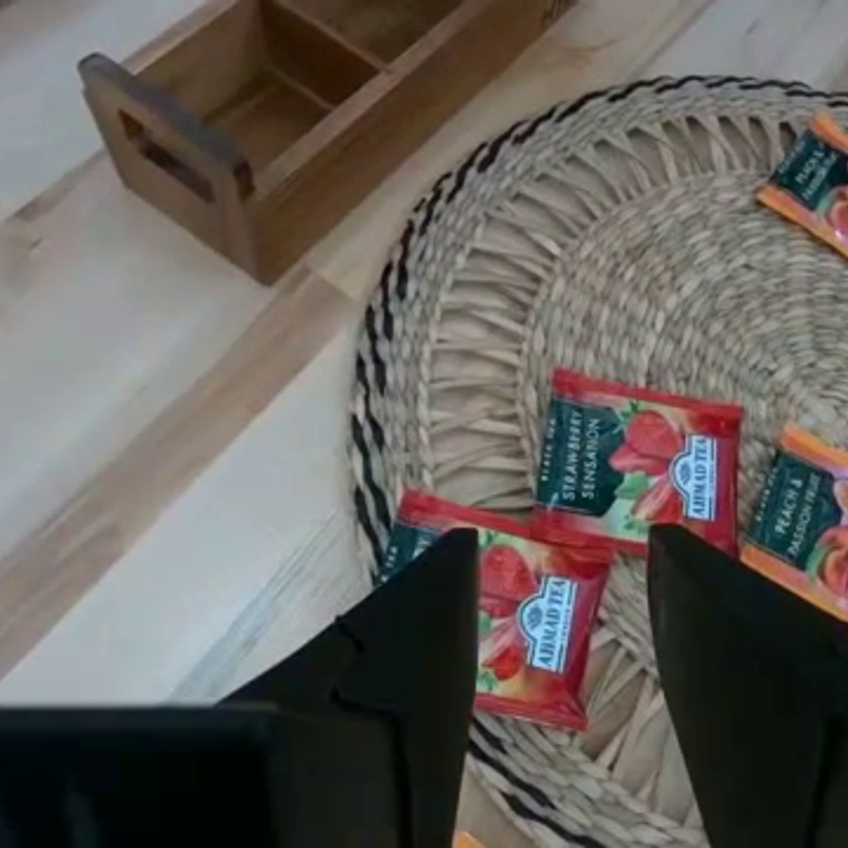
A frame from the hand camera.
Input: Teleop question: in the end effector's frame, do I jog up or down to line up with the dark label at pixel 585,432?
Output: In gripper coordinates, the vertical direction toward the dark label at pixel 585,432 is down.
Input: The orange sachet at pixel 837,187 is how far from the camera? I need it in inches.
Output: The orange sachet at pixel 837,187 sits about 13.7 inches away.
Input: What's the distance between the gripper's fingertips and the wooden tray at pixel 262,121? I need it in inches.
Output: Close to 11.0 inches.
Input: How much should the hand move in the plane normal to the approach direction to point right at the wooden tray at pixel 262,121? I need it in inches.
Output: The sideways and vertical offset from the gripper's axis to the wooden tray at pixel 262,121 is 4.3 inches to the left and 2.7 inches up.
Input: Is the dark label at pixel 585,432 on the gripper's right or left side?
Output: Right, that's it.
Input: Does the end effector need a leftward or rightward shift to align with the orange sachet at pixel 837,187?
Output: Right, judging by the image.
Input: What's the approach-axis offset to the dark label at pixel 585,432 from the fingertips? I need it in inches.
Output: Around 6.6 inches to go.
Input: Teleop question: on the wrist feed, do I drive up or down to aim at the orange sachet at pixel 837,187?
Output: Direction: up.
